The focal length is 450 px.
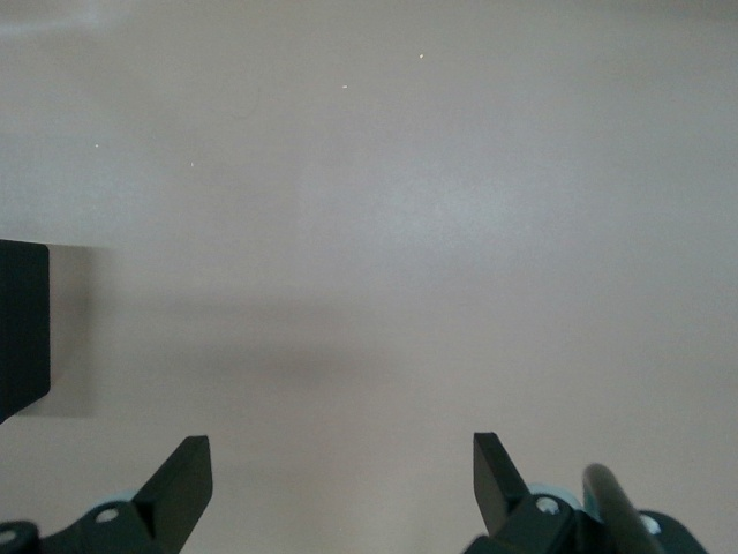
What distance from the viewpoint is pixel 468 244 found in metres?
0.64

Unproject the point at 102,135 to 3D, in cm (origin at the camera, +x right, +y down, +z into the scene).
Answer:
(-38.1, -20.2, 62.5)

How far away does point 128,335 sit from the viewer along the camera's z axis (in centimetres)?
64.7

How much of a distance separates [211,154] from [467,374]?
483mm

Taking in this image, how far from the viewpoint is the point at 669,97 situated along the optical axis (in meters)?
0.62

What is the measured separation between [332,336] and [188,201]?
28.1 cm

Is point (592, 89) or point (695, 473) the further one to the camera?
point (695, 473)

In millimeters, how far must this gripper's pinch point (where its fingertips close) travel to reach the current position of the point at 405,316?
483

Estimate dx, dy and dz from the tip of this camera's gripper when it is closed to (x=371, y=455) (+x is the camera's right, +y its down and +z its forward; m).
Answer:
(0.011, 0.202, 0.496)

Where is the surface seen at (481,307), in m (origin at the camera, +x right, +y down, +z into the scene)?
(0.157, 0.041, 0.642)

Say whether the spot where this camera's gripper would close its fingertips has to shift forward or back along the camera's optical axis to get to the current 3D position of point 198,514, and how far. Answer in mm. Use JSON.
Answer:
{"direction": "back", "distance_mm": 25}

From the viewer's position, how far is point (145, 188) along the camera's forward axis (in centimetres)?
63.1

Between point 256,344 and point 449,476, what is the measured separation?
34.5cm

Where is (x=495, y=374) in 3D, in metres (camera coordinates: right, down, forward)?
(0.180, 0.139, 0.649)

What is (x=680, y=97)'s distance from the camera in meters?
0.62

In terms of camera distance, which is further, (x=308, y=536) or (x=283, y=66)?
(x=308, y=536)

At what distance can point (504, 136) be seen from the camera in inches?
24.53

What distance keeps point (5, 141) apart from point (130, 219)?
207 mm

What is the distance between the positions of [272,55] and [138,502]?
2.059 feet

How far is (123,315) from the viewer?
64.5cm

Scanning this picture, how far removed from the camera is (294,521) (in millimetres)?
668

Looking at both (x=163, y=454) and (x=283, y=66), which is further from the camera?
(x=163, y=454)

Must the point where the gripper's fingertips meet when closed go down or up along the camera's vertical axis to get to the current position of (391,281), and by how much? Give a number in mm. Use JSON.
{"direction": "up", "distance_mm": 57}

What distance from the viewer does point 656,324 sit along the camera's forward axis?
2.108 feet

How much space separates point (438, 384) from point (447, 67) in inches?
17.68
